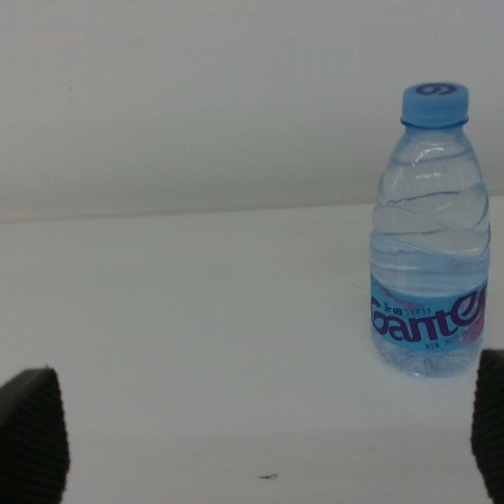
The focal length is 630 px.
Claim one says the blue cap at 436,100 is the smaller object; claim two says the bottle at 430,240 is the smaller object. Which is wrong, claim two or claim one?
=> claim two
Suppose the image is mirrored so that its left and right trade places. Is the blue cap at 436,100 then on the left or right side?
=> left
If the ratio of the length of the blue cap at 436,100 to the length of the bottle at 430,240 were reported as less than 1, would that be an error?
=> no
